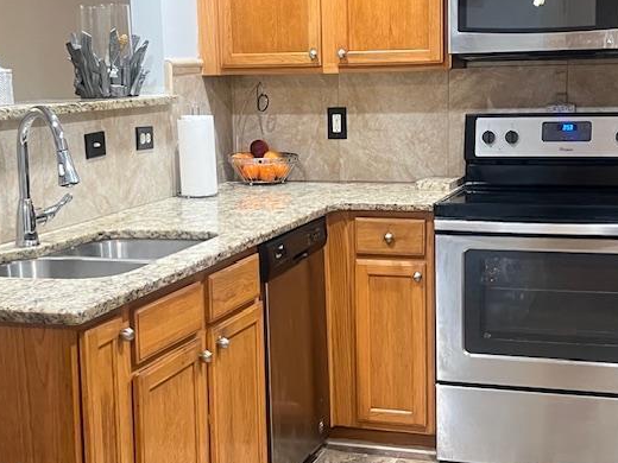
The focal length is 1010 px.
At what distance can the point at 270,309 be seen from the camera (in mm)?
3008

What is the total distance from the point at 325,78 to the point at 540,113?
2.87ft

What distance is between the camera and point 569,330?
325 centimetres

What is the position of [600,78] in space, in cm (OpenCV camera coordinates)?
(106, -55, 363)

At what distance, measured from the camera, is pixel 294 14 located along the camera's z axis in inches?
146

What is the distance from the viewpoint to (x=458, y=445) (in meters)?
3.44

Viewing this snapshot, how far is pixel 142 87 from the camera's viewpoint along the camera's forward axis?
11.7 ft

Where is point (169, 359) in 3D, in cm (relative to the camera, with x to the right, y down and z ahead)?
(-33, 31, 241)

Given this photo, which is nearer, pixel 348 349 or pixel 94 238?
pixel 94 238

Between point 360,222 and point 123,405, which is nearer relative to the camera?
point 123,405

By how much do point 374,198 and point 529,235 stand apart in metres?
0.56

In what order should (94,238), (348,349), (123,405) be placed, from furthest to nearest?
1. (348,349)
2. (94,238)
3. (123,405)

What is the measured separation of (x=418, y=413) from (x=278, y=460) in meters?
0.61

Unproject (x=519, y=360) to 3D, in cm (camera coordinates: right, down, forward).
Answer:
(69, 42, 330)

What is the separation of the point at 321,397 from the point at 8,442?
60.8 inches

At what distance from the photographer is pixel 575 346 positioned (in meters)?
3.25

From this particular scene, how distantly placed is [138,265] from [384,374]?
1.15m

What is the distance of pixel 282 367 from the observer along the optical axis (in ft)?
10.2

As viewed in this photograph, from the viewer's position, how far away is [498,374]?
3.34m

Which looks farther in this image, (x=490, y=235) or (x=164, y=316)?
(x=490, y=235)

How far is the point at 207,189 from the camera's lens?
3.65 metres

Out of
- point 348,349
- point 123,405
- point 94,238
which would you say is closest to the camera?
point 123,405

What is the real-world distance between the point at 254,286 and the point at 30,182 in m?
0.70
